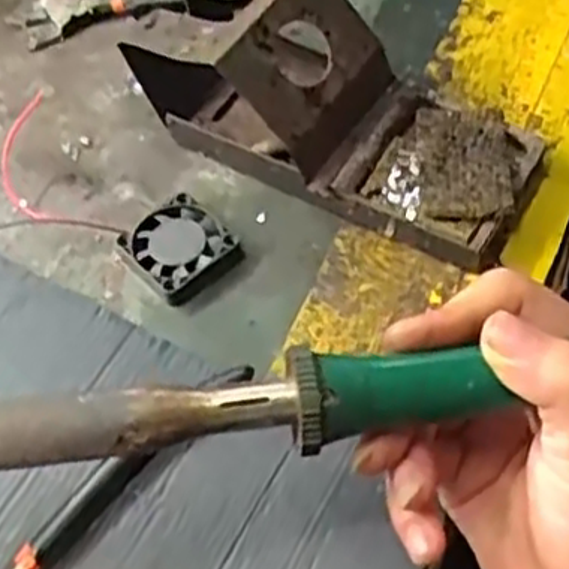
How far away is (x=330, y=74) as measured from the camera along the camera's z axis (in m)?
0.41

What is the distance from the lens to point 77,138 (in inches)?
18.47

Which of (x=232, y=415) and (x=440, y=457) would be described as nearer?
(x=232, y=415)

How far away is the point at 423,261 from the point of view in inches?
16.31

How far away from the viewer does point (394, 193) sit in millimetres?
422

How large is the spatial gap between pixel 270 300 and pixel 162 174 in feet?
0.29

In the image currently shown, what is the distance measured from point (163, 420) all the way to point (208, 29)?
18.7cm

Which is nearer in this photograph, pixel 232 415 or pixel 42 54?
pixel 232 415

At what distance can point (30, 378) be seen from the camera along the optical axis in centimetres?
39.3

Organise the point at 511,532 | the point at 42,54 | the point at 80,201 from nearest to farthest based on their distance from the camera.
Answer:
the point at 511,532 < the point at 80,201 < the point at 42,54

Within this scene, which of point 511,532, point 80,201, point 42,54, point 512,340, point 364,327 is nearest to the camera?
point 512,340

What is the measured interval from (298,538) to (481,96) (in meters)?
0.23

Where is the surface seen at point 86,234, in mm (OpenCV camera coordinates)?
(-87, -22, 434)

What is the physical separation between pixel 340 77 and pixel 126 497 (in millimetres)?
190

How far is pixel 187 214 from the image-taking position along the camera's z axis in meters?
0.43

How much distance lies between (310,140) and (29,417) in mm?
176

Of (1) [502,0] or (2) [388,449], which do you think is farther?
(1) [502,0]

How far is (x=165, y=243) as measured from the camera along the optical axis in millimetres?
421

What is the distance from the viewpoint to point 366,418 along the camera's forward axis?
286mm

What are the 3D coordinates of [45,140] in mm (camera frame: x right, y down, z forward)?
(-113, -69, 468)

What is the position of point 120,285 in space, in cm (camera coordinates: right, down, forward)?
(-7.0, 0.0, 41.9)

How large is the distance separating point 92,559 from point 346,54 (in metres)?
0.22

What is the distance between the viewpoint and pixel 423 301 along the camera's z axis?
1.328 ft
